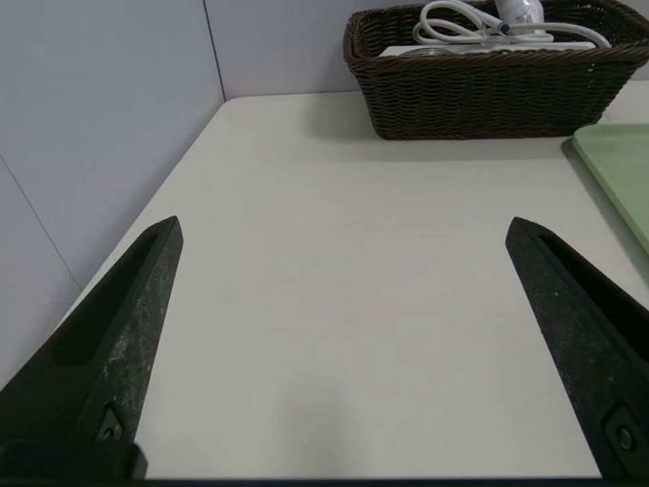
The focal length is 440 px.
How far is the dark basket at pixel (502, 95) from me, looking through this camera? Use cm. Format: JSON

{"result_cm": 43.7}

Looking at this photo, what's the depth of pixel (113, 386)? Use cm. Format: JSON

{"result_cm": 7.4}

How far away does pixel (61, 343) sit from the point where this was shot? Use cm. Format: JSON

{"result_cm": 7.4}

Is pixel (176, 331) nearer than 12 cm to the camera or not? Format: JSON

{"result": false}

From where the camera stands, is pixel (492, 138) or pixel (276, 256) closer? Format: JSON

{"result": "pixel (276, 256)"}

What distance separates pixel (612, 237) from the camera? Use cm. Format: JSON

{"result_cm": 34.8}

